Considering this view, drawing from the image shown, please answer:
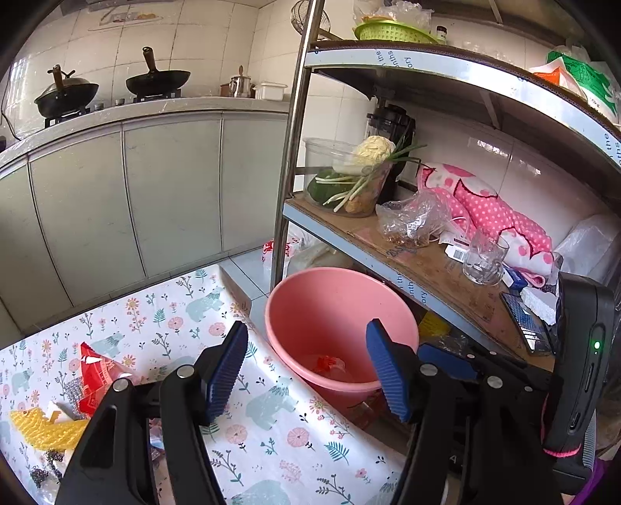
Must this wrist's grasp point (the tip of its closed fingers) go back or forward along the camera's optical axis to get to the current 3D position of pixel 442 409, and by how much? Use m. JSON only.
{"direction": "back", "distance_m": 0.076}

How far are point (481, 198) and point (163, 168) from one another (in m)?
1.016

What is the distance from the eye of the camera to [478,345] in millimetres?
331

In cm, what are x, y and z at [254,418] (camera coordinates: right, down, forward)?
(-5.5, 15.6, 20.2)

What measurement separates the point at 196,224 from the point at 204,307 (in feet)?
2.464

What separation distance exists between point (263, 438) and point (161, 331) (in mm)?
185

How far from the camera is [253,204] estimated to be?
109.6 cm

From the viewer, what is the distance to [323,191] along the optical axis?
522 millimetres

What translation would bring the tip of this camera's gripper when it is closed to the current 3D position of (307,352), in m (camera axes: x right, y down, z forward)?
(-0.003, 0.147, 0.344)

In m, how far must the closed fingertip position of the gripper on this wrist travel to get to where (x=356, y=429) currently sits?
0.157

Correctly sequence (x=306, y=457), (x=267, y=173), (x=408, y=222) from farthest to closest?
(x=267, y=173) → (x=408, y=222) → (x=306, y=457)

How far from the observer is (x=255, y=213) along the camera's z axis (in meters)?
1.134

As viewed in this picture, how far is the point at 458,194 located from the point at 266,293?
843mm

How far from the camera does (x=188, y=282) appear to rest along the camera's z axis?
12.98 inches

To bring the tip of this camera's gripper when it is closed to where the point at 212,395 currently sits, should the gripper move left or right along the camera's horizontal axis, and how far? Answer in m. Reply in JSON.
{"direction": "left", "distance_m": 0.032}

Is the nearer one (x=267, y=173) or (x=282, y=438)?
(x=282, y=438)

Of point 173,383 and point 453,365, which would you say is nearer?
point 173,383

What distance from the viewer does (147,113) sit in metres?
0.543

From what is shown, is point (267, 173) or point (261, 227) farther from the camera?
point (261, 227)

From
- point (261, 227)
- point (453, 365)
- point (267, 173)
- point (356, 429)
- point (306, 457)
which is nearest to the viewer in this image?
point (453, 365)

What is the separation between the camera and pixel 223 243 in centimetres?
109.5

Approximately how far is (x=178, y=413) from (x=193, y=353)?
0.229m

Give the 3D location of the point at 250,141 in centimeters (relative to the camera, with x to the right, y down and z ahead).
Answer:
(-24.6, -52.1, 89.8)

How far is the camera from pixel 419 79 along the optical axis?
1.222ft

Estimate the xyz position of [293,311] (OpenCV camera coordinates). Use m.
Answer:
(-0.026, 0.078, 0.391)

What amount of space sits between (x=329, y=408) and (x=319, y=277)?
0.228 m

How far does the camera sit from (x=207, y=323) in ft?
0.949
